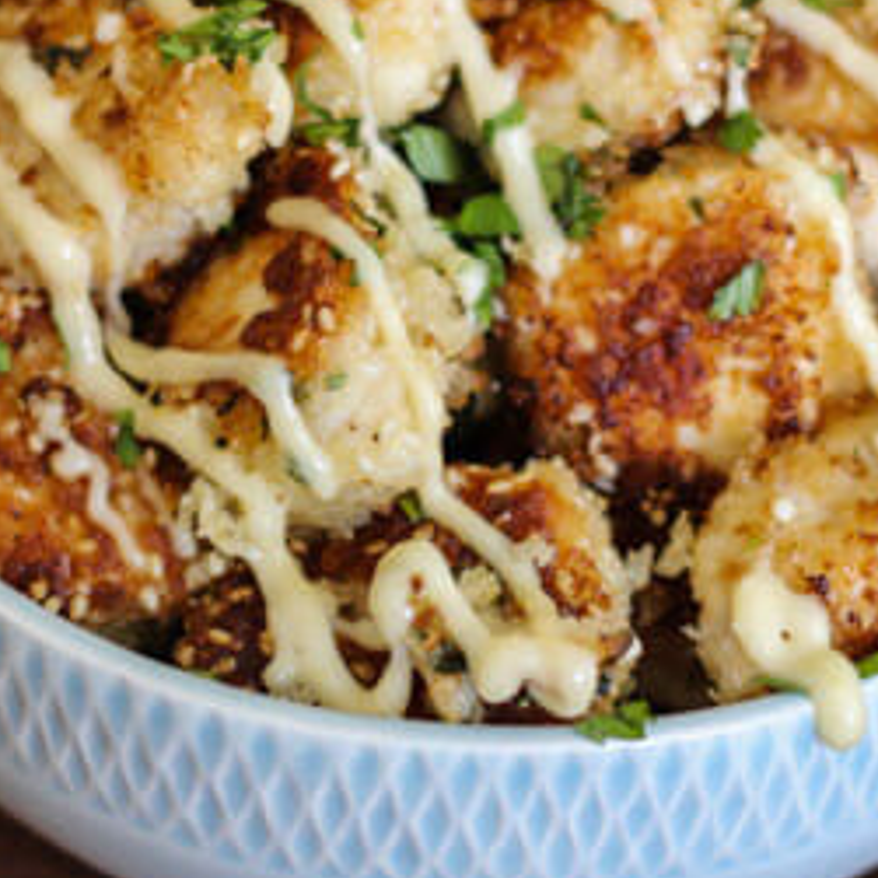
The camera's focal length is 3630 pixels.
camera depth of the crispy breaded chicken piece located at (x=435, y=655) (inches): 13.8
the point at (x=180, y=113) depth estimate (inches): 14.2
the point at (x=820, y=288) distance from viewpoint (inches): 14.5
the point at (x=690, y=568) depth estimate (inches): 14.3
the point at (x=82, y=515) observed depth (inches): 14.1
